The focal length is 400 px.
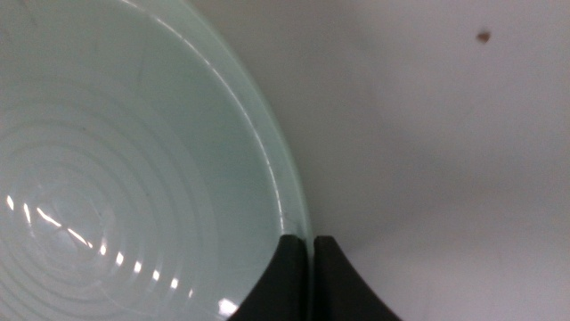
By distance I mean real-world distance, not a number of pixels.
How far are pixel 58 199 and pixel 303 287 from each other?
0.098 m

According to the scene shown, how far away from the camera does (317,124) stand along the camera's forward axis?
130mm

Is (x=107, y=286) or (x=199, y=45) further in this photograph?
(x=107, y=286)

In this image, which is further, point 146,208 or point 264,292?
point 146,208

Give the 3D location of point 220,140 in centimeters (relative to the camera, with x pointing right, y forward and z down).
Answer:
(-2.1, 13.1, -0.6)

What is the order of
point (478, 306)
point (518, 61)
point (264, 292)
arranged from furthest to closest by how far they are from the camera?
point (478, 306)
point (518, 61)
point (264, 292)

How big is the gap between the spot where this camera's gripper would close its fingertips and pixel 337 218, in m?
0.025

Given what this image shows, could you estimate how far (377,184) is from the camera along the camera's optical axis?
0.429 ft

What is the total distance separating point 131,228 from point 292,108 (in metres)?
0.071

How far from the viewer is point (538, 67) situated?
0.111m

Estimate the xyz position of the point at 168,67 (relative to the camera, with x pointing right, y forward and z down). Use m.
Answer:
(-0.037, 0.129, -0.029)

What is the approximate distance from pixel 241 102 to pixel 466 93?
0.067 m

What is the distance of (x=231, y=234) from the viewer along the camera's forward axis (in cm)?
13.8

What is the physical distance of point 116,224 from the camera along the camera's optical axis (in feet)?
0.469

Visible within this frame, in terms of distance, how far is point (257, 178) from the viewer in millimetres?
132

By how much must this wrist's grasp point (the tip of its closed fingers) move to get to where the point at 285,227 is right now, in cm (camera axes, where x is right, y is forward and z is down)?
(-0.7, 1.7, -0.9)

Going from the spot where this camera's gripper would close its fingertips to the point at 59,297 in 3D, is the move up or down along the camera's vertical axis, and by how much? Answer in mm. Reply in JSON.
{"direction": "down", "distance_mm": 20}

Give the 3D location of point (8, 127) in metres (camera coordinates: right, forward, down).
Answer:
(-0.096, 0.141, -0.011)

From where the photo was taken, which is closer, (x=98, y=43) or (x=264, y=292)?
(x=264, y=292)

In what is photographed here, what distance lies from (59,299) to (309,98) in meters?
0.118

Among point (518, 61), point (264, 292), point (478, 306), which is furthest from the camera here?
point (478, 306)

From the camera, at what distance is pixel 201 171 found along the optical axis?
0.134 m

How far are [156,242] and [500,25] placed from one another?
0.418ft

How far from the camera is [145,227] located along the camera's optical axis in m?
0.142

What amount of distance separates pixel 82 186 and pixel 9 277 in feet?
0.155

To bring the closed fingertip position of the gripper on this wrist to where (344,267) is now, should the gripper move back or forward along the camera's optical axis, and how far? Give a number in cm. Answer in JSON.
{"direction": "back", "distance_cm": 2.3}

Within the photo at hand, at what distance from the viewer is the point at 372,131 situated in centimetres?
12.6
